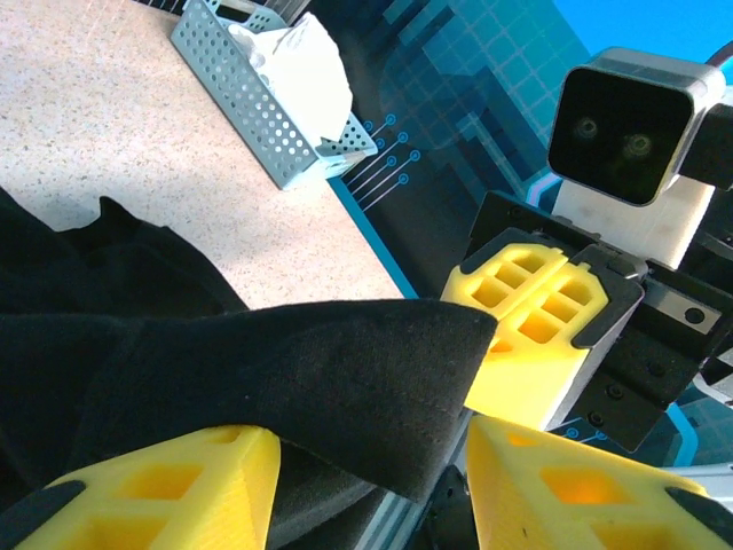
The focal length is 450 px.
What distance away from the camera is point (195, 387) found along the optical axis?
9.8 cm

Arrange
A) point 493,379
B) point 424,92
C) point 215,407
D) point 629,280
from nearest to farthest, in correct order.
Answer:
1. point 215,407
2. point 493,379
3. point 629,280
4. point 424,92

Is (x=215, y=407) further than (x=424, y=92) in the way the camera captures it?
No

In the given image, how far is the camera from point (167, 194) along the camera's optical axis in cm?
46.9

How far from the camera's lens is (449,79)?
68.1 centimetres

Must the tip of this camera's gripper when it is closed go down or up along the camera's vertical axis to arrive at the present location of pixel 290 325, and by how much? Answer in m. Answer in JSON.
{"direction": "up", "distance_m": 0.023}

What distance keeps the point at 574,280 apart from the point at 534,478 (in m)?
0.099

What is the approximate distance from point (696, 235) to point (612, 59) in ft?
0.337

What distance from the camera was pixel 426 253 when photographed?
762 millimetres

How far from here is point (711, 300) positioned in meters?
0.155

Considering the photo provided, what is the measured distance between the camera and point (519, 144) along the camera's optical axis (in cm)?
65.7

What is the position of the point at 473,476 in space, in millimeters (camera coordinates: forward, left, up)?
(88, -21, -40)

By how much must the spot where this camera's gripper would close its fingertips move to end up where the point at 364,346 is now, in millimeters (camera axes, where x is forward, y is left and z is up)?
(2, 2, 19)

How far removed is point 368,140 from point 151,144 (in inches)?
14.24

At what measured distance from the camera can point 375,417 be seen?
9.1 cm

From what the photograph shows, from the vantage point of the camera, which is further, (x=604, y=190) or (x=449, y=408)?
(x=604, y=190)

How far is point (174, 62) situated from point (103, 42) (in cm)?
9.8

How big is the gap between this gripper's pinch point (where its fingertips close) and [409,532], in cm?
44.7

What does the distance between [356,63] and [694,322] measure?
2.313 ft

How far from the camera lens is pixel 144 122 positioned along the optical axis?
0.500 m

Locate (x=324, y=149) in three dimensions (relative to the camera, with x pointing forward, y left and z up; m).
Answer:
(0.758, 0.071, 0.212)

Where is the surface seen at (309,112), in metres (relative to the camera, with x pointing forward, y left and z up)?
(0.703, 0.089, 0.255)

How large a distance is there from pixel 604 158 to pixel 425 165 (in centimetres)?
59.0

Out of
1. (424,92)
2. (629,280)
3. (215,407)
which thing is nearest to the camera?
(215,407)

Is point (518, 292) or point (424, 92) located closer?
point (518, 292)

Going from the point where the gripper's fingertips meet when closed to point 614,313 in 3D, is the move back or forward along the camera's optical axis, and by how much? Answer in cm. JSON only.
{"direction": "forward", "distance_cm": 4.6}

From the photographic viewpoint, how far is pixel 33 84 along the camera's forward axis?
41.6 centimetres
